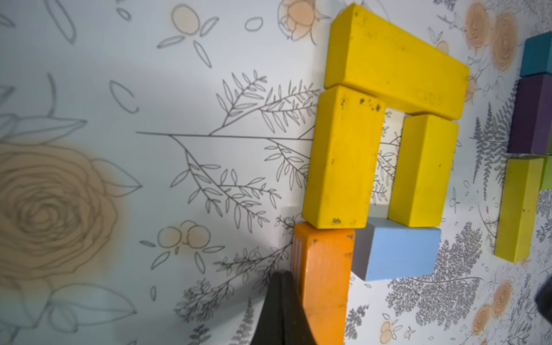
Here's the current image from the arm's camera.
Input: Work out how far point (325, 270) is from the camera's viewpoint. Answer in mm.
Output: 89
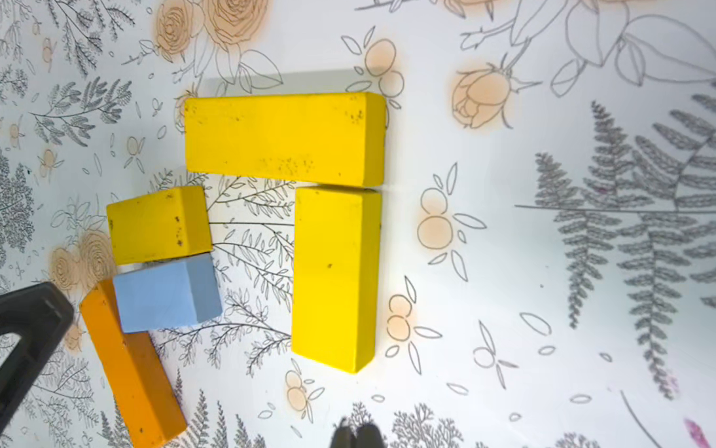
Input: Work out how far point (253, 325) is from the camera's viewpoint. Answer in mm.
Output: 203
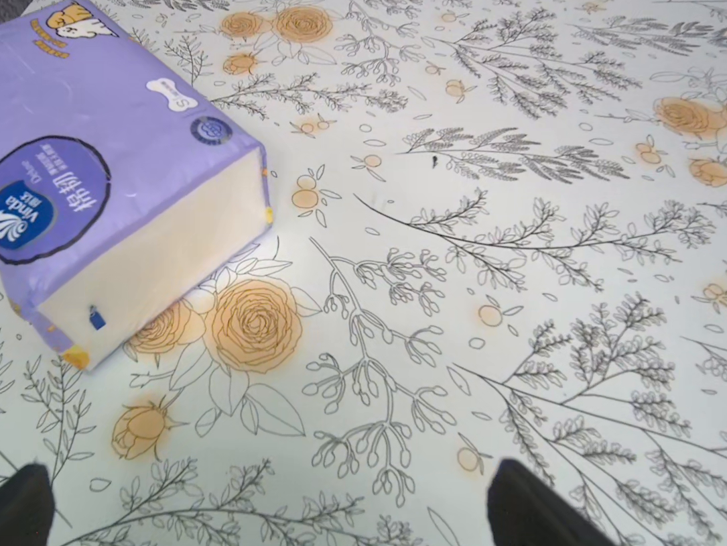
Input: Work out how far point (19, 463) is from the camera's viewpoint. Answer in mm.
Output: 143
